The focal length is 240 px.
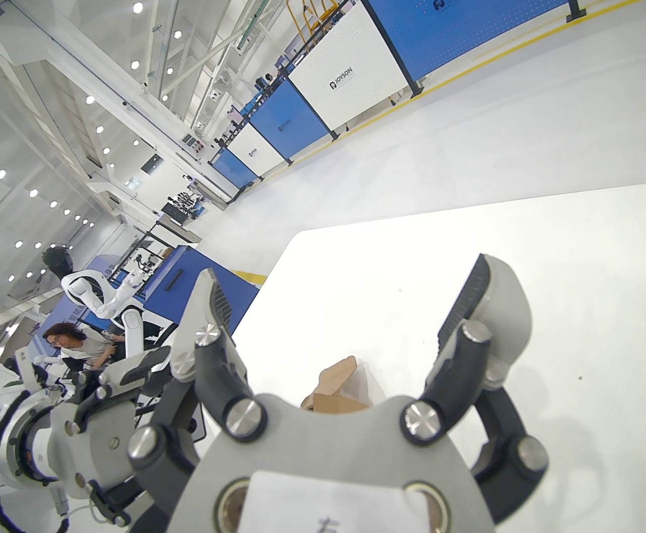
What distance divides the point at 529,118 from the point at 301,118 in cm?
303.1

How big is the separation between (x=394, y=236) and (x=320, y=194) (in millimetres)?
2315

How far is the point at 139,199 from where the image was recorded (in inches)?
200.63

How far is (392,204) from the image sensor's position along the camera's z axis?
173.6cm

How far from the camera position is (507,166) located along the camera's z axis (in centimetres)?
127.4

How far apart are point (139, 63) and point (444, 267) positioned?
6.48m

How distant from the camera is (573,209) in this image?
32.4 centimetres

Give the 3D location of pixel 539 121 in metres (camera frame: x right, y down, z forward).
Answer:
(1.168, -0.755, 1.311)

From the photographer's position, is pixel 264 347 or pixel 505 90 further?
pixel 505 90

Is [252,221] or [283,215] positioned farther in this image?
[252,221]

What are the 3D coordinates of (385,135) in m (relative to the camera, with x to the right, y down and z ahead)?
(0.590, -1.296, 2.594)

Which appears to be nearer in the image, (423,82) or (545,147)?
(545,147)

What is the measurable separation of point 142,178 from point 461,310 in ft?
22.16

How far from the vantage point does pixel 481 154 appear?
4.789ft

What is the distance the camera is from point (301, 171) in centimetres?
381.3

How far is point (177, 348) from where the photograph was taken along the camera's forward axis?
83mm

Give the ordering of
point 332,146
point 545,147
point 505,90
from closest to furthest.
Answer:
point 545,147, point 505,90, point 332,146

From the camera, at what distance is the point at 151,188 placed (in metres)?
5.17

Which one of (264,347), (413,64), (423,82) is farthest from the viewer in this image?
(423,82)

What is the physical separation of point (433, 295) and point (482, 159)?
1.43 metres

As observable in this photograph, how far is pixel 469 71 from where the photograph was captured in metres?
2.26

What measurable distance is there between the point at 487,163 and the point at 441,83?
5.680 ft

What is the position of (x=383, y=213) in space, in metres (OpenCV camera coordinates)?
(0.379, -0.297, 1.731)
